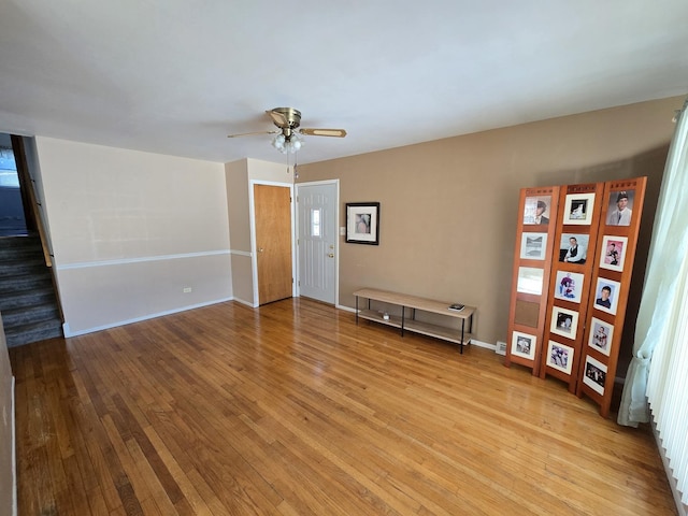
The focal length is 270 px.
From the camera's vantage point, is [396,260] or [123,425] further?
[396,260]

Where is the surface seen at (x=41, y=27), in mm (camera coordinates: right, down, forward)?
(-1516, -1155, 1365)

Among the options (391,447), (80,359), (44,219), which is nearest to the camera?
(391,447)

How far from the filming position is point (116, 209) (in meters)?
3.79

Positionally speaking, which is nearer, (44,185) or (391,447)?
(391,447)

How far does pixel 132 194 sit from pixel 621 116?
5643 mm

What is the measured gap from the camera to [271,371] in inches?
109

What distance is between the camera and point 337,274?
4.64 meters

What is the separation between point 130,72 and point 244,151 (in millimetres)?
2088

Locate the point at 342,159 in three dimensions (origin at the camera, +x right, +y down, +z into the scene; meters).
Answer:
(-0.03, -1.55, 4.28)

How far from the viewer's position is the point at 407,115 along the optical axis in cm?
255

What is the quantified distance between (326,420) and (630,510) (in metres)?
1.79

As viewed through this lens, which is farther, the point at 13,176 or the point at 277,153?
the point at 13,176

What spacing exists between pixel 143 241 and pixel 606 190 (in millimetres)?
5450

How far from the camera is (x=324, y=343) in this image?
3381 millimetres

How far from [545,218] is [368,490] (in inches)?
102

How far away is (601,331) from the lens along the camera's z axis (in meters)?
2.19

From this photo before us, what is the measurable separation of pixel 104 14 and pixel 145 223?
3.40 meters

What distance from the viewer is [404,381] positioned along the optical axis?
2.62 metres

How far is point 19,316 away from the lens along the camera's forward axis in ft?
11.3

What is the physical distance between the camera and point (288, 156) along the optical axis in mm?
4367

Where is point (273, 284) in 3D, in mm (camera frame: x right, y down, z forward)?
(-1291, 483, 4996)

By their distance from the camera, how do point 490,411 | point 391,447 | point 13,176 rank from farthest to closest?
point 13,176, point 490,411, point 391,447
